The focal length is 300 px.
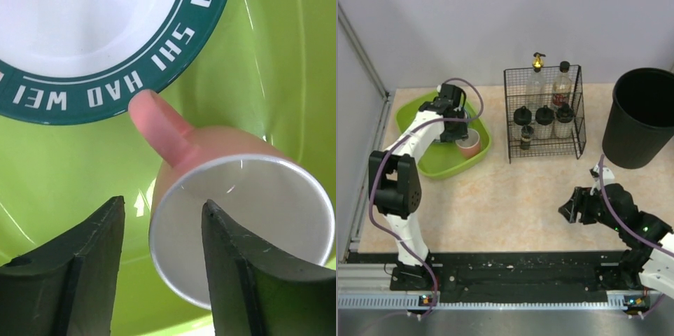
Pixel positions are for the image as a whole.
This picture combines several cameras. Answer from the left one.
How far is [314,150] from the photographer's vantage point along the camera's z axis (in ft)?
0.632

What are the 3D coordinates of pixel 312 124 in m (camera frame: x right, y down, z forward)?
(0.089, -0.027, 0.187)

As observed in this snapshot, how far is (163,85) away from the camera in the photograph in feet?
0.581

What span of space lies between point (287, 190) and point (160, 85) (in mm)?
92

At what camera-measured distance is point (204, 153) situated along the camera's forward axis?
0.133 m

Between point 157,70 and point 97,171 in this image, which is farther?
point 97,171

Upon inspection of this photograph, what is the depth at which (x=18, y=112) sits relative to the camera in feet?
0.570

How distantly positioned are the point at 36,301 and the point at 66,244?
0.039 m

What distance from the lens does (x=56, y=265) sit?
6.9 centimetres

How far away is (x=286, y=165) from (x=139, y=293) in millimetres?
147

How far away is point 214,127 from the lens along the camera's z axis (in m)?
0.176

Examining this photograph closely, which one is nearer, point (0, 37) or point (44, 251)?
point (44, 251)

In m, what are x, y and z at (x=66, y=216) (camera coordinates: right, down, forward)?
(-0.084, 0.040, 0.246)

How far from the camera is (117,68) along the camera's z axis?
7.28 inches

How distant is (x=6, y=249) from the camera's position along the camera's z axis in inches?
9.41

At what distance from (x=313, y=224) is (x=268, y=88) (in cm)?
10.7

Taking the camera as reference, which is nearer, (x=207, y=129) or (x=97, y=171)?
(x=207, y=129)
